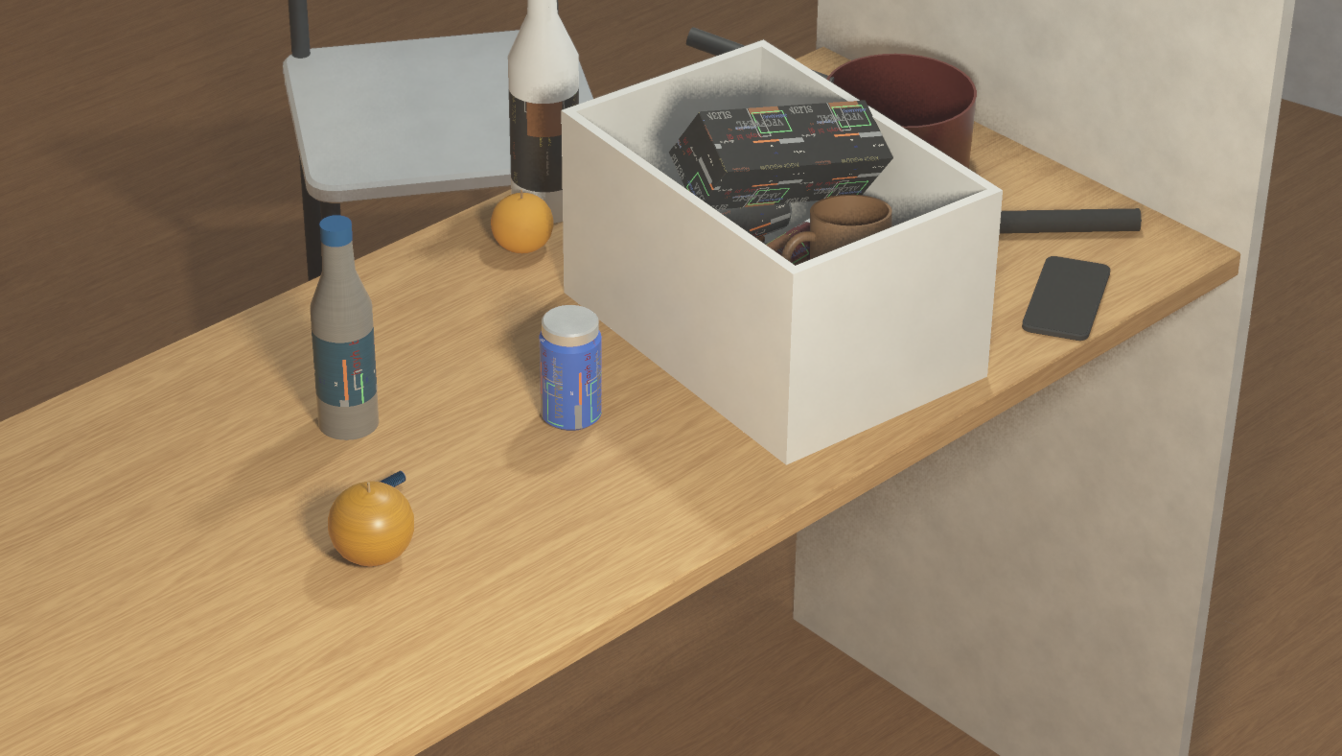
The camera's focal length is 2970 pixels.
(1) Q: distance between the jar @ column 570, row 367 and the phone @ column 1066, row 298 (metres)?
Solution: 0.57
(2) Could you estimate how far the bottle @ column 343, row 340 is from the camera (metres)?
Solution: 2.85
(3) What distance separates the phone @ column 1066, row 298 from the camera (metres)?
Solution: 3.13
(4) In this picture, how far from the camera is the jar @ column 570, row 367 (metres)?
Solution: 2.89
